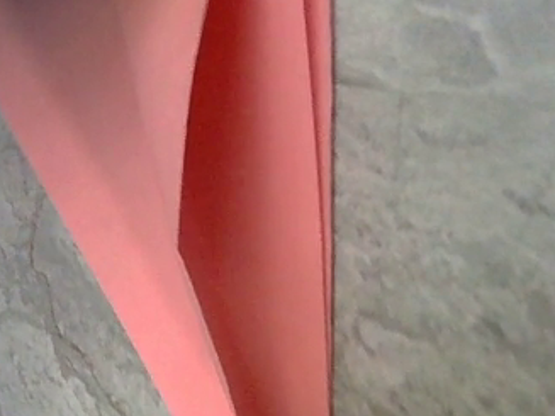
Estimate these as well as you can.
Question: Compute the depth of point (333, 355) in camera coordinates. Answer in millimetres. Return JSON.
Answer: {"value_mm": 91}

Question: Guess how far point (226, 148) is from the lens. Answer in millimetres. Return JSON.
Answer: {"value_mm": 100}

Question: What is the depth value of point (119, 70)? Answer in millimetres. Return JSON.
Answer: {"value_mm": 119}

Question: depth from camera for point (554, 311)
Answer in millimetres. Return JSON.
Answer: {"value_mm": 71}

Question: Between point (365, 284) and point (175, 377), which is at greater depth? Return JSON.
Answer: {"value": "point (175, 377)"}

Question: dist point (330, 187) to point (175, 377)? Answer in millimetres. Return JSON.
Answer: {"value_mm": 47}

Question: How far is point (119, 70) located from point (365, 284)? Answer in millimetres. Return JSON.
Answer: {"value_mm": 62}

